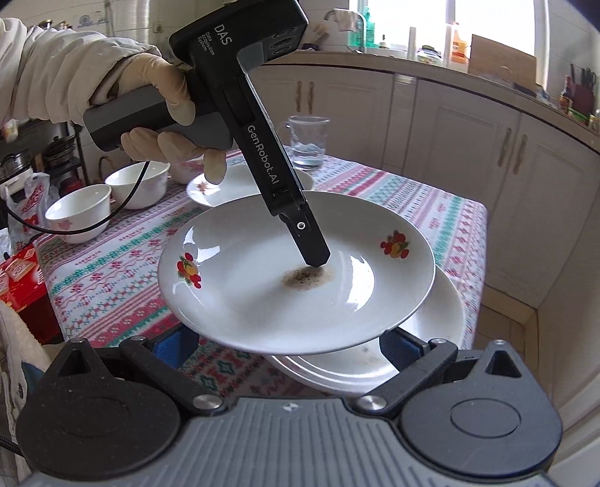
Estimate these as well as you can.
Input: Estimate the camera's range to the spot at pixel (423, 150). Reply in plain English.
Output: The spot at pixel (423, 150) sits about 87.0 cm away.
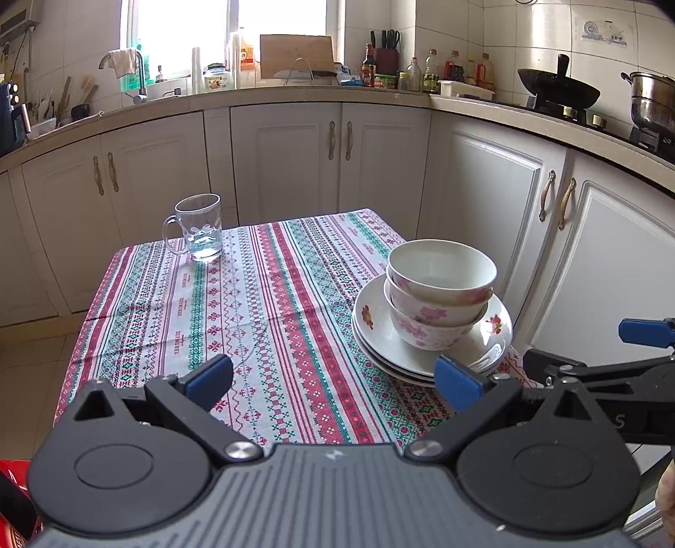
Input: Estimate the camera's range to the spot at pixel (397, 141). Reply in plain English.
Output: The spot at pixel (397, 141) sits about 110.4 cm away.
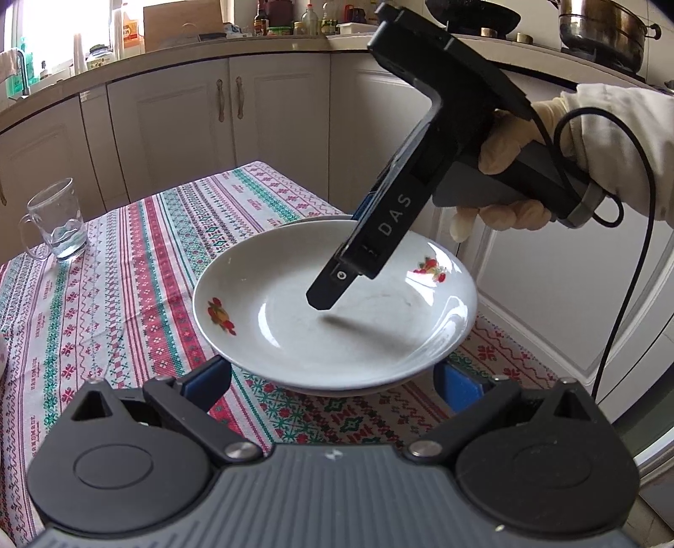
Input: Estimate the camera's range to the spot at pixel (535, 318). Reply in plain English.
Output: The spot at pixel (535, 318) sits about 68.4 cm away.
